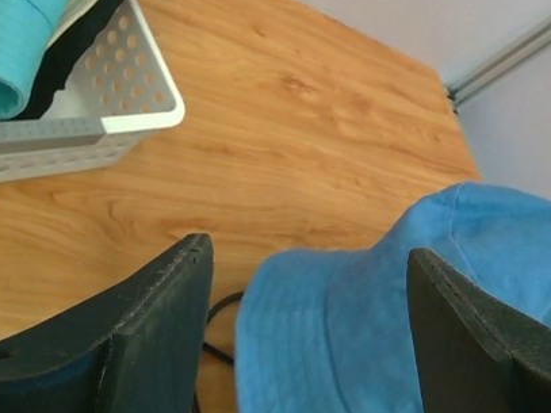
<question>Distance of point [229, 279] from the lens? No need to be exact. Say it as you would aloud.</question>
<answer>Forty-five centimetres.</answer>
<question>Depth check: is point [345, 102] in front of point [436, 69] from the camera's point of view? Answer yes or no.</question>
<answer>Yes.</answer>
<question>Guess how far point [8, 215] is from the lens. No need to be exact. Say it as you would aloud.</question>
<answer>Thirty-six centimetres.</answer>
<question>Need depth of point [335, 327] from the camera. No need to be exact. Say it as you would aloud.</question>
<answer>Twenty-nine centimetres.</answer>
<question>Not the pixel distance, the real one: how far is point [286, 345] from point [335, 327]? No need to be exact. Say it as you would aloud.</question>
<answer>Three centimetres.</answer>
